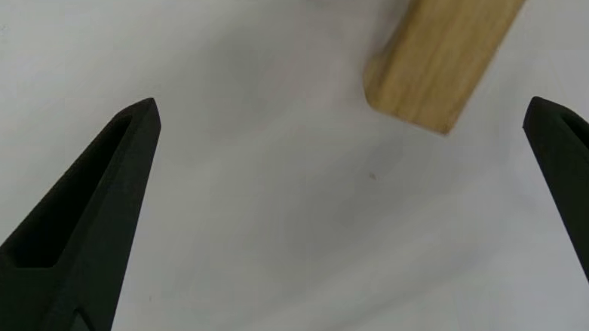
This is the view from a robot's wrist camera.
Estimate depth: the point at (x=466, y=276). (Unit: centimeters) About 23.0 cm.
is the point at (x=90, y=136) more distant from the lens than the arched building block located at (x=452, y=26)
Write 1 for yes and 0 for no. 1
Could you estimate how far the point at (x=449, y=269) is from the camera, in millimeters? That's 228 mm.
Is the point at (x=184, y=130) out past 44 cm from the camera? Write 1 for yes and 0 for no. 0
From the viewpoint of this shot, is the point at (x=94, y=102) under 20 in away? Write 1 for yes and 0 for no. 1
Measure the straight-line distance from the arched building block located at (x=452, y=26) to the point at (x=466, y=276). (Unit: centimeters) Roughly 13.6 cm.
